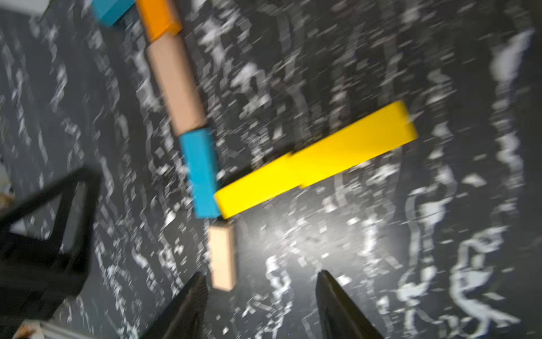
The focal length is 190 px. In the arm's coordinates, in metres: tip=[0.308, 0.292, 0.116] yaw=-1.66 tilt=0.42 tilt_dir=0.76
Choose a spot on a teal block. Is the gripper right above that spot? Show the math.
Teal block: pixel (196, 140)
Where the gripper would land: (297, 205)
Offset right in the picture ≈ -0.104 m
Offset up in the picture ≈ 0.059 m
Picture right, in the arm's axes = (cos(yaw), sin(yaw)) = (cos(-1.66), sin(-1.66)) = (-0.089, -0.996)
Picture up, in the arm's axes = (-sin(yaw), cos(yaw)) = (0.996, -0.089)
Move = offset right × picture right + offset up × picture up = -0.104 × (-0.089, -0.996) + 0.059 × (0.996, -0.089) = (0.068, 0.098) m
Goal = tip + move = (0.308, 0.292) + (0.068, 0.098) = (0.376, 0.390) m
Length of the move = √(0.068² + 0.098²) = 0.119 m
Lined up (within 0.02 m)? 0.119 ≥ 0.02, so no
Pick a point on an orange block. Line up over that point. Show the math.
Orange block: pixel (159, 13)
Where the gripper would land: (297, 205)
Offset right in the picture ≈ -0.138 m
Offset up in the picture ≈ 0.173 m
Picture right, in the arm's axes = (cos(yaw), sin(yaw)) = (cos(-1.66), sin(-1.66)) = (-0.089, -0.996)
Picture up, in the arm's axes = (-sin(yaw), cos(yaw)) = (0.996, -0.089)
Move = offset right × picture right + offset up × picture up = -0.138 × (-0.089, -0.996) + 0.173 × (0.996, -0.089) = (0.185, 0.122) m
Goal = tip + move = (0.308, 0.292) + (0.185, 0.122) = (0.493, 0.414) m
Length of the move = √(0.185² + 0.122²) = 0.222 m
Lined up before moving (within 0.02 m)? 0.222 ≥ 0.02, so no
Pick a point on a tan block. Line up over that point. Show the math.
Tan block: pixel (168, 57)
Where the gripper would land: (297, 205)
Offset right in the picture ≈ -0.131 m
Offset up in the picture ≈ 0.136 m
Picture right, in the arm's axes = (cos(yaw), sin(yaw)) = (cos(-1.66), sin(-1.66)) = (-0.089, -0.996)
Picture up, in the arm's axes = (-sin(yaw), cos(yaw)) = (0.996, -0.089)
Move = offset right × picture right + offset up × picture up = -0.131 × (-0.089, -0.996) + 0.136 × (0.996, -0.089) = (0.147, 0.118) m
Goal = tip + move = (0.308, 0.292) + (0.147, 0.118) = (0.455, 0.410) m
Length of the move = √(0.147² + 0.118²) = 0.189 m
Lined up before moving (within 0.02 m)? 0.189 ≥ 0.02, so no
